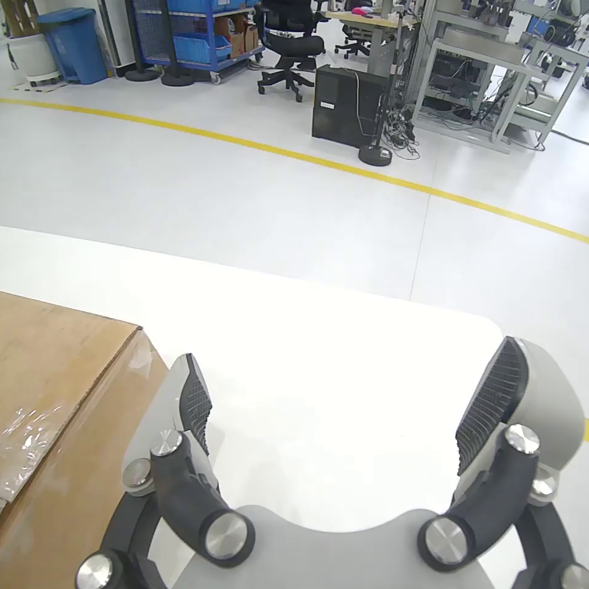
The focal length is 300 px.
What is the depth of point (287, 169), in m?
1.921
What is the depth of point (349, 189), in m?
1.851
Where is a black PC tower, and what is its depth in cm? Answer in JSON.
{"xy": [345, 94], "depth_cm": 203.7}
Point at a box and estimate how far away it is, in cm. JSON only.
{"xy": [55, 388], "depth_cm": 17.0}
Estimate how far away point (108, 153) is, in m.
1.778
